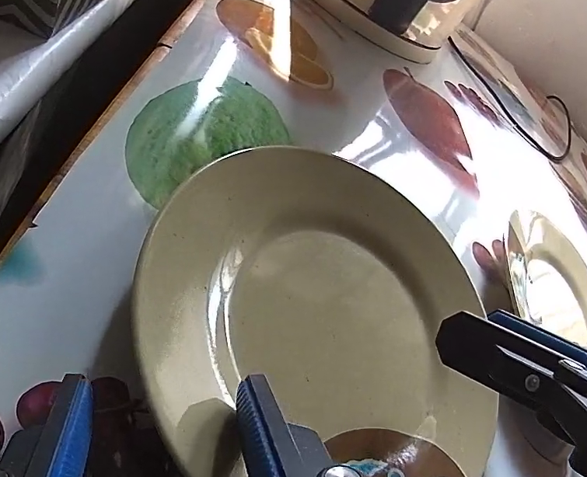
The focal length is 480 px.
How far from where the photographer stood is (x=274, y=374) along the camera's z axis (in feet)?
0.465

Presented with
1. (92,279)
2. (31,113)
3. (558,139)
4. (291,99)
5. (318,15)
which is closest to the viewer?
(92,279)

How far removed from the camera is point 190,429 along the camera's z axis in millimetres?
110

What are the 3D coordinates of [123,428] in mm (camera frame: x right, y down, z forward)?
(-45, 53, 118)

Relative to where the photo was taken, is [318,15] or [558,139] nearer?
[318,15]

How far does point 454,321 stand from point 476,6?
52.2cm

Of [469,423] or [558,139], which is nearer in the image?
[469,423]

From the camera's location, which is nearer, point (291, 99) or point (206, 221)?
point (206, 221)

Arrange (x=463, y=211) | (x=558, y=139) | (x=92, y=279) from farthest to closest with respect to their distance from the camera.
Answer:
(x=558, y=139) > (x=463, y=211) > (x=92, y=279)

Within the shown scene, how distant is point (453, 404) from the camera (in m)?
0.167

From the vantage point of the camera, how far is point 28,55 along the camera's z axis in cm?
16.9

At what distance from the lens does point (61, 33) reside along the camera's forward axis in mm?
186

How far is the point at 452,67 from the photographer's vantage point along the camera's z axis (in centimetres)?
39.6

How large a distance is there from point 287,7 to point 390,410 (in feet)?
0.832

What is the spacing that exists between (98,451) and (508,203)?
0.294 m

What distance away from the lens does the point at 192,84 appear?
20.2cm

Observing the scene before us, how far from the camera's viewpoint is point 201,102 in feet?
0.650

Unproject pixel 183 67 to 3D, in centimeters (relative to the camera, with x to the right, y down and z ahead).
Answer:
(-4.7, -7.9, 20.6)

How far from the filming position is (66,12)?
0.590 ft

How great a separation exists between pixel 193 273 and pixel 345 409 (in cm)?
6.6

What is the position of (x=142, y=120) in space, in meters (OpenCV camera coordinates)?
(-0.057, -0.047, 0.177)

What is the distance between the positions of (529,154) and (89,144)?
0.373 meters

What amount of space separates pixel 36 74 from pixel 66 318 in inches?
4.37
